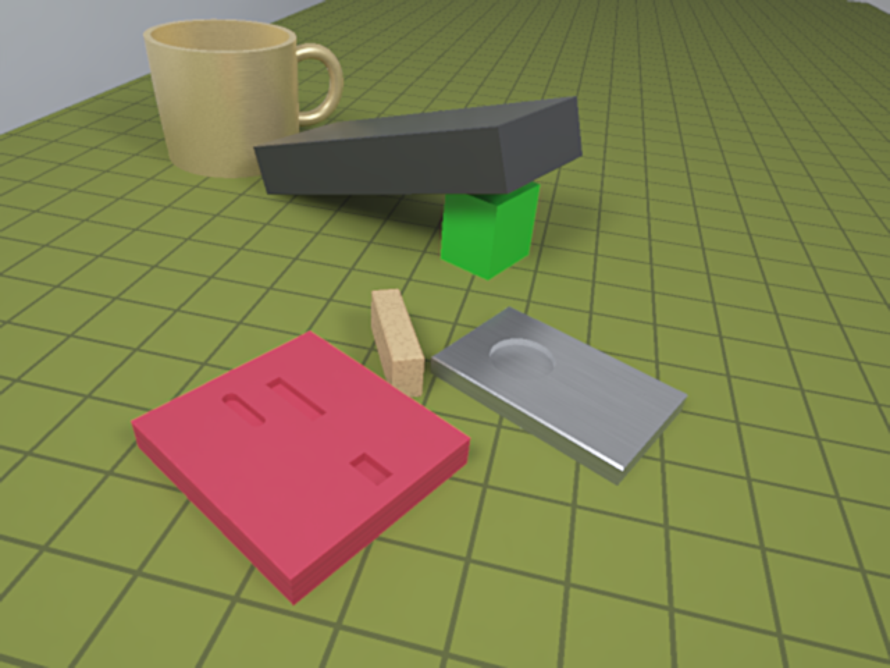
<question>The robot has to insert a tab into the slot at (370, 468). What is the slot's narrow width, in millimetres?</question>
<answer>7</answer>
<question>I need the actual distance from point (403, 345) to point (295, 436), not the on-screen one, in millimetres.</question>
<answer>59</answer>
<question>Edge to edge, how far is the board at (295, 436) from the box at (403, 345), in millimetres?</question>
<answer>4</answer>
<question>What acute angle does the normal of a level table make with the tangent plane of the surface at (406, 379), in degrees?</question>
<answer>0</answer>
